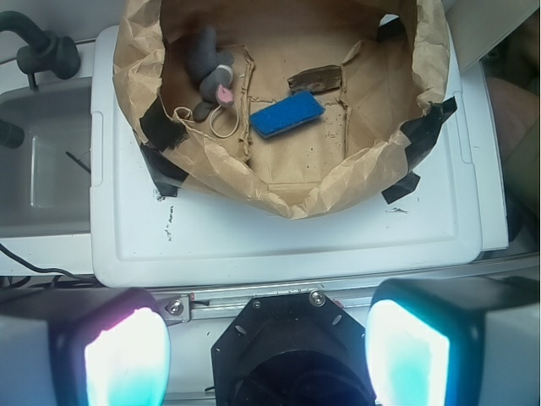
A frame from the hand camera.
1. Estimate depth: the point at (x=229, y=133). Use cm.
29.0 cm.
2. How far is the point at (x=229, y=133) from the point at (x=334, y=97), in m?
0.120 m.
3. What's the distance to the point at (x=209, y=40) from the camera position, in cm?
25.2 cm.
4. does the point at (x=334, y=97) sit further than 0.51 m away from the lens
No.
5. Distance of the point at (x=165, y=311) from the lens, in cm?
28.2 cm.
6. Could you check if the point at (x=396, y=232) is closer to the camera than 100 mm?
No.
